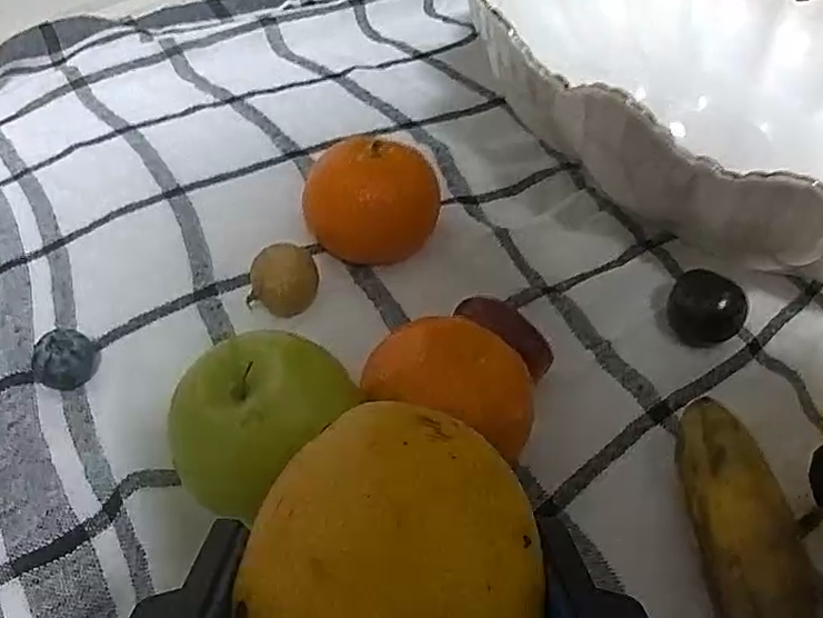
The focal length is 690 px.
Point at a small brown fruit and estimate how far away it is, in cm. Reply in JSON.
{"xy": [283, 280], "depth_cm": 21.4}
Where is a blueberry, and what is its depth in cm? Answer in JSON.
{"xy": [66, 360], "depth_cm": 19.8}
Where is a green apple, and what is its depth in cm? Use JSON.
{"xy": [257, 429], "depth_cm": 14.9}
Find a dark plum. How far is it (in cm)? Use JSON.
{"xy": [708, 307], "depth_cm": 21.0}
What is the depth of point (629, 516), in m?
0.182
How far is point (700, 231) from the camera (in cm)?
22.1
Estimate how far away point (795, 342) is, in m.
0.226
